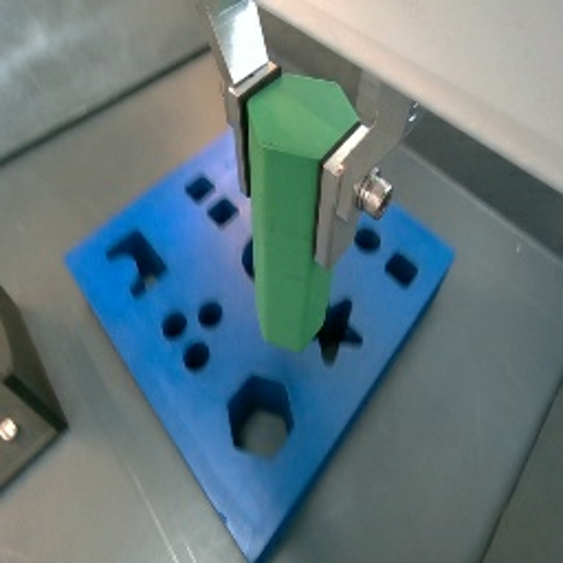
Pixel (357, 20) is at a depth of 7.8 cm.
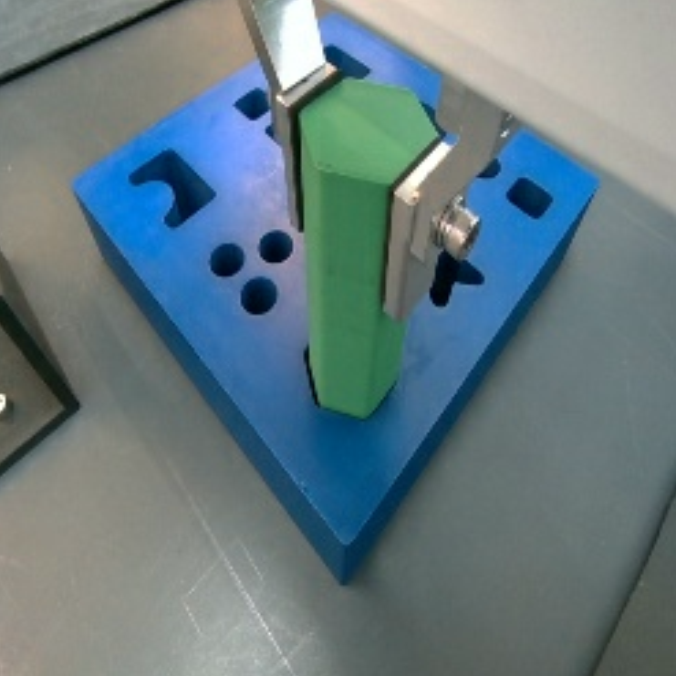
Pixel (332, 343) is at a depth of 15.8 cm.
